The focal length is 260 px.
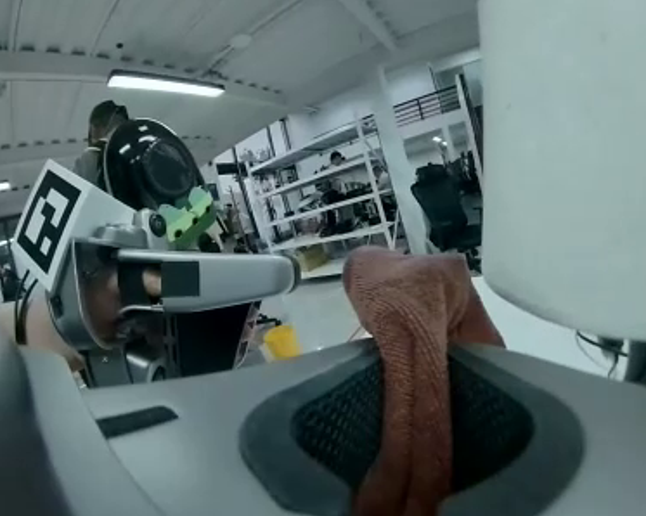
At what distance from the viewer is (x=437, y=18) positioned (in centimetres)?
201.6

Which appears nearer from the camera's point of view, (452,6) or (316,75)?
(452,6)

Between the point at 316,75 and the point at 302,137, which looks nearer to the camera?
the point at 316,75

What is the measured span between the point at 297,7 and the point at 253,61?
96.5 centimetres

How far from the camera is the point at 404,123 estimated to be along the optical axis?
635.3cm

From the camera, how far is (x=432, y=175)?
2.173 meters

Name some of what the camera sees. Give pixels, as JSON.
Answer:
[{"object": "thin dark stem", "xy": [645, 361]}]

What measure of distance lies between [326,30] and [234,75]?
126.1 cm

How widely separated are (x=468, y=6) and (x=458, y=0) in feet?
0.662

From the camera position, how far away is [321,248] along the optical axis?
3912 millimetres

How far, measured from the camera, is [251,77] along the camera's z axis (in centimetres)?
296.2

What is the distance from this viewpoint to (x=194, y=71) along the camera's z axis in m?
2.556

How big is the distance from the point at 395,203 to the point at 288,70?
7.401ft

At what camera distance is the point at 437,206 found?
7.191 feet

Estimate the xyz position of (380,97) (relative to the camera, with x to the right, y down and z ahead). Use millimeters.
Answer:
(601, -1969, 2816)

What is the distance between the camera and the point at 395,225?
10.138 ft

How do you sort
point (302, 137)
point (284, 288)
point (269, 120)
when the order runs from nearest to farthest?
1. point (284, 288)
2. point (269, 120)
3. point (302, 137)

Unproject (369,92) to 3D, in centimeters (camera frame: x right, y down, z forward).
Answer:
(47.5, -206.3, 286.8)
